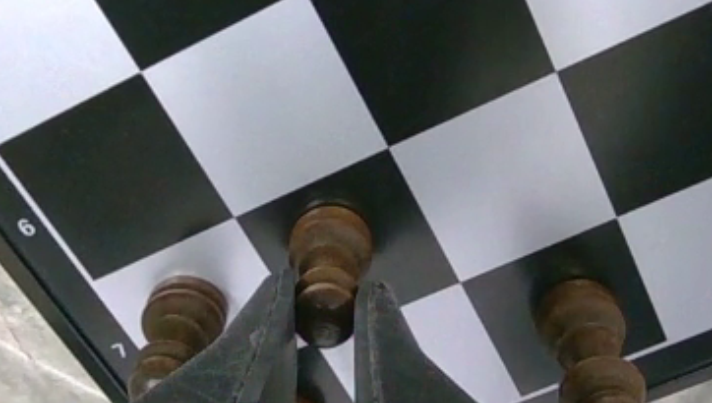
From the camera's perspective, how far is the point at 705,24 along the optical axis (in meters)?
0.140

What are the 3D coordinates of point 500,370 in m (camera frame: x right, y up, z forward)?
(0.029, -0.034, 0.174)

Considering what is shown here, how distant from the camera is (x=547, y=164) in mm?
152

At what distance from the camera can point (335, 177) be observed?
0.154 meters

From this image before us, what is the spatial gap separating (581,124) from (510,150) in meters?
0.013

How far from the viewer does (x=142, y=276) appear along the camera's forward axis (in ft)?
0.539

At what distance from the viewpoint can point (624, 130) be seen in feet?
0.490

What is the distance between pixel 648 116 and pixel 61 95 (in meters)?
0.102

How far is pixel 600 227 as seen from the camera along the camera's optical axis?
0.519 feet

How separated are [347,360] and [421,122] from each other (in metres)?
0.059

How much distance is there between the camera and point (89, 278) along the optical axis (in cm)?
16.5

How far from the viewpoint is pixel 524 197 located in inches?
6.11

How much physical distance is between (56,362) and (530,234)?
111mm

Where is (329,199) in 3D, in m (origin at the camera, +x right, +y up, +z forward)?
(-0.005, 0.000, 0.156)

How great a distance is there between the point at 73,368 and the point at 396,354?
118 mm

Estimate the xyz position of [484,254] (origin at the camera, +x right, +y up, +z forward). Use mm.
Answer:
(24, -10, 161)

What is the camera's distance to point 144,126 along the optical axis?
150 mm

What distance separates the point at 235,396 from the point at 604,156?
8.9 cm
